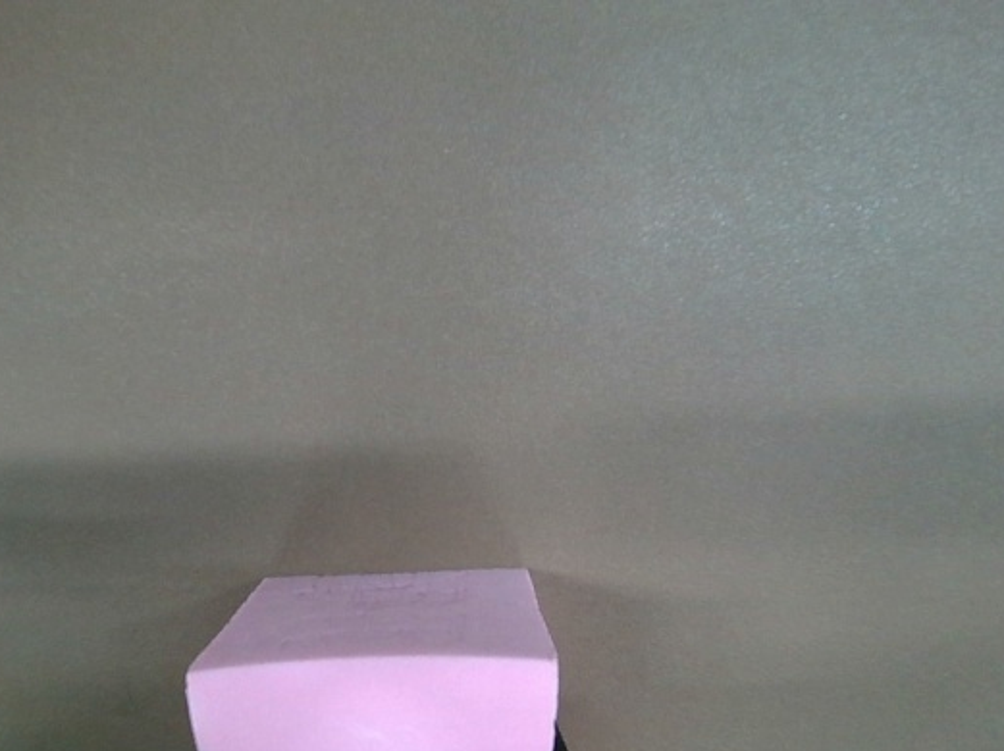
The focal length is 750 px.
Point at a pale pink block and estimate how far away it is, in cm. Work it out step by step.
Position in the image: (369, 678)
Opposite edges: (187, 689), (555, 675)
Apparent size = √((555 - 187)² + (689 - 675)²) = 368 px
Physical size ≈ 6.0 cm
Distance = focal length · physical size / apparent size = 750 · 6.0 / 368 = 12.2 cm
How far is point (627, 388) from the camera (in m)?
0.17
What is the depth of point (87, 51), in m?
0.16
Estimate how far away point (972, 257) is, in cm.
16.1
